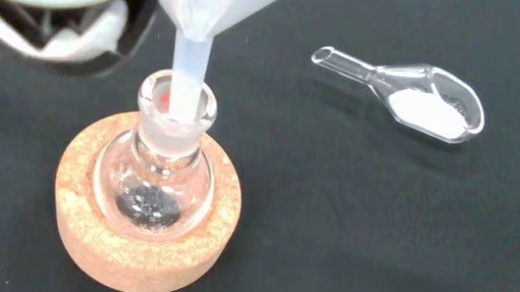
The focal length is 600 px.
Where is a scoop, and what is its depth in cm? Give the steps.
Pixel: (424, 96)
Edges: (317, 50), (483, 123)
Size in the image = √((483 − 317)² + (123 − 50)²) = 181 px
Real size ≈ 10.5 cm
Distance = focal length × real size / size in the image = 600 × 10.5 / 181 = 34.8 cm
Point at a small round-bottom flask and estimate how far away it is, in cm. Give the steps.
Pixel: (154, 176)
Edges: (101, 153), (205, 157)
Size in the image = √((205 − 101)² + (157 − 153)²) = 104 px
Real size ≈ 4.3 cm
Distance = focal length × real size / size in the image = 600 × 4.3 / 104 = 24.8 cm
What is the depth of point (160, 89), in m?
0.204
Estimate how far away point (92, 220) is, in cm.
23.9
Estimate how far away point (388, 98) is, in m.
0.346
